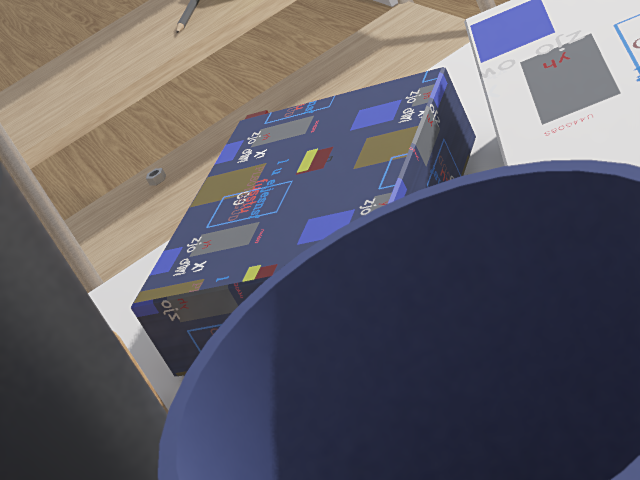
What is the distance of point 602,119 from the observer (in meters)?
0.29

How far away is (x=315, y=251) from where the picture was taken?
22.1cm

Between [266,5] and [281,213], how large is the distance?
3.209 feet

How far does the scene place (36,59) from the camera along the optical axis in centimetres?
332.8

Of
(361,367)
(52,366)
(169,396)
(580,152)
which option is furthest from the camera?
(169,396)

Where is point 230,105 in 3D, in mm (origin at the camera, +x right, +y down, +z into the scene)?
(-173, -260, 2526)

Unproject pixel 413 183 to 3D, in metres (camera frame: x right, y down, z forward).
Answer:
(0.025, -0.015, 0.342)

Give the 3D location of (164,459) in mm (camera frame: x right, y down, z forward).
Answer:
(-23, 32, 191)

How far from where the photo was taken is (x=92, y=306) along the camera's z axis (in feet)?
0.74

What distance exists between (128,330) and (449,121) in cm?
11.3

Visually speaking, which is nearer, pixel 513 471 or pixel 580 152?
pixel 513 471

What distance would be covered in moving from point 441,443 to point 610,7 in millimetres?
144

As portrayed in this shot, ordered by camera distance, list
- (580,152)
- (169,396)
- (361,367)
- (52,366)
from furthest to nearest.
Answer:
(169,396)
(580,152)
(361,367)
(52,366)

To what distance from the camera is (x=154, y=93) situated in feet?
9.05

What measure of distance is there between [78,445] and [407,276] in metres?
0.06

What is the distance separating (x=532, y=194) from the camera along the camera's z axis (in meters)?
0.21

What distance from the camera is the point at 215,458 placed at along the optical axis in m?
0.20

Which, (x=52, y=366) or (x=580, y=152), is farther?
(x=580, y=152)

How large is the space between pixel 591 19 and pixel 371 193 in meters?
0.07

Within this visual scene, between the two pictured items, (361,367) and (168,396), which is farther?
(168,396)

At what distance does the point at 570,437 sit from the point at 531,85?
0.11 meters

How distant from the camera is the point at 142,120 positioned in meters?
2.66

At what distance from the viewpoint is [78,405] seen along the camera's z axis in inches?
8.05
